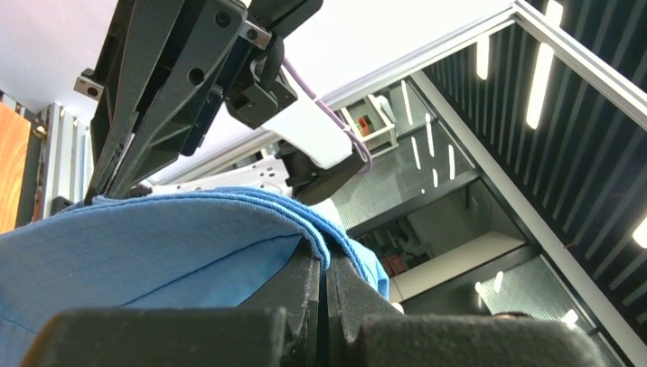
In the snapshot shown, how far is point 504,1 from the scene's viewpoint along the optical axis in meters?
0.84

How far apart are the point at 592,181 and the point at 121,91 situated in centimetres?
350.0

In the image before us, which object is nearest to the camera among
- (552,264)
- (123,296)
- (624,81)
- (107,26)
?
(123,296)

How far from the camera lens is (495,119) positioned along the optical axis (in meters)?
3.87

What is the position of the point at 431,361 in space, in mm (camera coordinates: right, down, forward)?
(9, 15, 31)

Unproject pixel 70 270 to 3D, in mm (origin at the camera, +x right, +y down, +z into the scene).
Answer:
(-102, 35, 154)

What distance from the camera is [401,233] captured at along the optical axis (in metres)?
4.25

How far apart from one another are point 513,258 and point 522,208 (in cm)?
51.3

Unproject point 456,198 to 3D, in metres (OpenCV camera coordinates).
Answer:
(1.460, 0.165, 4.260)

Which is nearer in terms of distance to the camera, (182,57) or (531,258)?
(182,57)

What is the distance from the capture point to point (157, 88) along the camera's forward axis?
20.2 cm

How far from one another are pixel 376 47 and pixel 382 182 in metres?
3.59

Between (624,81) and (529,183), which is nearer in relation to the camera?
(624,81)

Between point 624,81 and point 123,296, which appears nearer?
point 123,296

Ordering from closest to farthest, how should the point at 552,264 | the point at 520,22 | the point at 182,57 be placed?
the point at 182,57
the point at 520,22
the point at 552,264

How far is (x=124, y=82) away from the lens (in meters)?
0.19

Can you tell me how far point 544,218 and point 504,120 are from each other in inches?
41.12

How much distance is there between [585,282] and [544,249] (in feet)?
1.39

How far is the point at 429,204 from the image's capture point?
4236mm

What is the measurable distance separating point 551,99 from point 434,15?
8.609ft

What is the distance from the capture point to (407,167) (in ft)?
14.33

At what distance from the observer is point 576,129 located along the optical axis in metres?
2.84

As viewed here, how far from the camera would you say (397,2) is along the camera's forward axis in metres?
0.77
